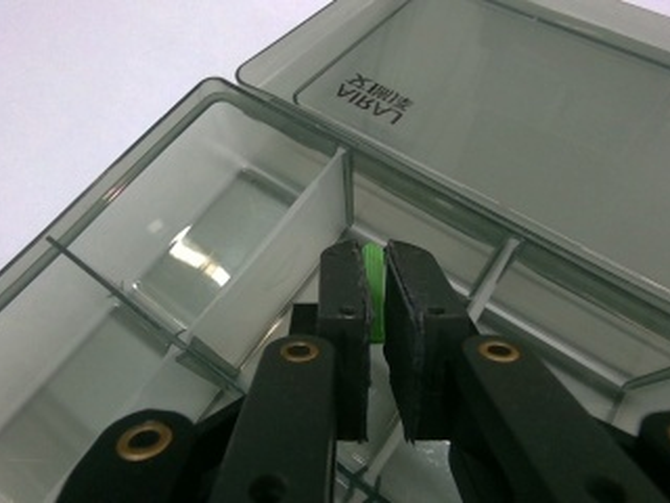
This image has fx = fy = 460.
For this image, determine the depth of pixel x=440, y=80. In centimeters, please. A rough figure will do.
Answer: From the viewpoint of this photo, pixel x=440, y=80 is 18 cm away.
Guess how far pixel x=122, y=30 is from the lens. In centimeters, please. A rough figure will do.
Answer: Pixel x=122, y=30 sits 21 cm from the camera.
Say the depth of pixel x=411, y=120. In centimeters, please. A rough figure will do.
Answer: Relative to the camera, pixel x=411, y=120 sits at a depth of 17 cm.
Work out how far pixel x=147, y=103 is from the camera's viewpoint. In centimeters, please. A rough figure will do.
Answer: Along the camera's viewing axis, pixel x=147, y=103 is 19 cm out.
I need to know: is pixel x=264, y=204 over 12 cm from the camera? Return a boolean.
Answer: True
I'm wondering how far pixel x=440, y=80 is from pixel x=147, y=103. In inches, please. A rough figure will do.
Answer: A straight line from pixel x=147, y=103 to pixel x=440, y=80 would be 5 in long.
